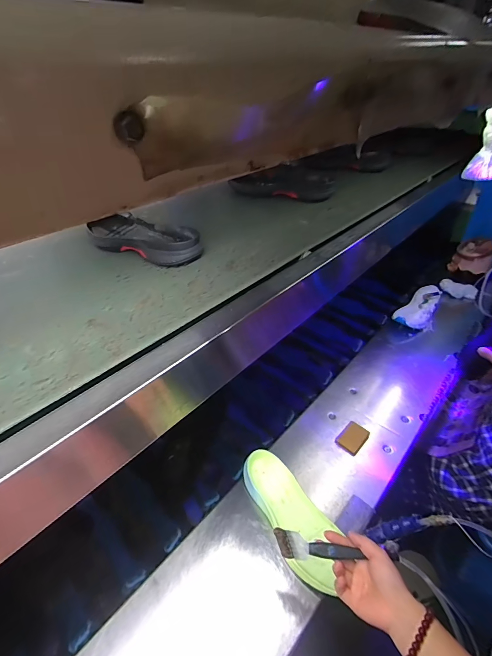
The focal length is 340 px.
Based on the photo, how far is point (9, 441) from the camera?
315 millimetres

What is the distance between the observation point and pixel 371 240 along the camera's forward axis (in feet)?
4.320

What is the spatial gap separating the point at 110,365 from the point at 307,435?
1.794ft

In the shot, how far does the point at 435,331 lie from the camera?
1127 mm

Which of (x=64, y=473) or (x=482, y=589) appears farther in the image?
(x=482, y=589)

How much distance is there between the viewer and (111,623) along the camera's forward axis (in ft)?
1.749

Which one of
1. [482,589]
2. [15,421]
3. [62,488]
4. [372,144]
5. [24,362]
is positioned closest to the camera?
[15,421]

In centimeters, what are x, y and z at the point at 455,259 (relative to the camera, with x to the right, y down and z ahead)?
(82.9, -27.0, 134.1)

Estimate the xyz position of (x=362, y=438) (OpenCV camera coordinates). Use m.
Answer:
(0.275, 0.261, 0.798)

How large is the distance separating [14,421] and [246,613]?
1.689ft

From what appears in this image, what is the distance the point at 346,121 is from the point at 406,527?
1.868 ft

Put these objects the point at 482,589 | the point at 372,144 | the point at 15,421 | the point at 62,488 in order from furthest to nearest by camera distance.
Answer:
the point at 372,144
the point at 482,589
the point at 62,488
the point at 15,421

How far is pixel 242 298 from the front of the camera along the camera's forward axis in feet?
1.675

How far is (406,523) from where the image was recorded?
20.87 inches

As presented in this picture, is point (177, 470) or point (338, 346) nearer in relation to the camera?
point (177, 470)

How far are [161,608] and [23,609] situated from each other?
0.247 m

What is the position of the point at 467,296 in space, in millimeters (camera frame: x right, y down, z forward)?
(827, -119, 1266)

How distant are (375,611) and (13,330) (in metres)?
0.614

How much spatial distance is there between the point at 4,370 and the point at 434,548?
1105 mm

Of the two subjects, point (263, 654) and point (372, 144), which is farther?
point (372, 144)

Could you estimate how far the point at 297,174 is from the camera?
100.9 centimetres

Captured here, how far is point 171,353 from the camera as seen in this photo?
1.299 ft

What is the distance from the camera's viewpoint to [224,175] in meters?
0.200
